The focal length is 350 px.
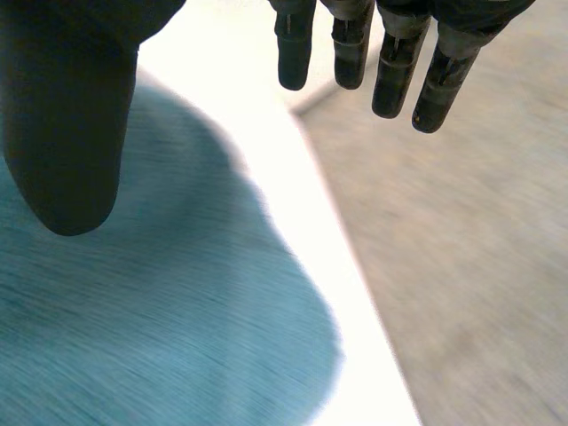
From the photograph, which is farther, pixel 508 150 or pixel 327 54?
pixel 327 54

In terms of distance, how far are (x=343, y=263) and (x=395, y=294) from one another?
107mm

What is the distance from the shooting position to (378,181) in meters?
0.692

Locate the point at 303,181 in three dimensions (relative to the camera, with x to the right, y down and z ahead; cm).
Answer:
(4.4, -5.4, 66.6)

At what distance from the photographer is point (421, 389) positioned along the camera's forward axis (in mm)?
538

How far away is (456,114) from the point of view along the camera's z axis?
2.109 feet

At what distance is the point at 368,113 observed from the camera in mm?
756

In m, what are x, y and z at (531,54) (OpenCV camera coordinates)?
(0.434, -0.270, 0.601)

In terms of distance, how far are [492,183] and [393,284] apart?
234mm

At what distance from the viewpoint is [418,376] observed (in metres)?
0.545

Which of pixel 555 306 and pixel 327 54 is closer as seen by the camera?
pixel 555 306

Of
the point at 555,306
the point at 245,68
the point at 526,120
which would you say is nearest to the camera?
the point at 555,306

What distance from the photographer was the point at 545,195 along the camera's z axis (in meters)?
0.525

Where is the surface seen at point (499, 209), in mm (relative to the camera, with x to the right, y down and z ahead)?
(349, -2, 555)

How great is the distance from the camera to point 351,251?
2.190 ft

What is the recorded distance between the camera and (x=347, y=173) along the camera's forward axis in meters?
0.739

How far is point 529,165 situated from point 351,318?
0.371 metres

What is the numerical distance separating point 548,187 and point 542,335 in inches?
8.58

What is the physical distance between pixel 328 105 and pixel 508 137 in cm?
38.5

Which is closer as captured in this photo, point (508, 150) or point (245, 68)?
point (508, 150)

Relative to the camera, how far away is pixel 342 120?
791 mm

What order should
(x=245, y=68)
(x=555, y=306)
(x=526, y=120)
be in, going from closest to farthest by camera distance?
1. (x=555, y=306)
2. (x=526, y=120)
3. (x=245, y=68)
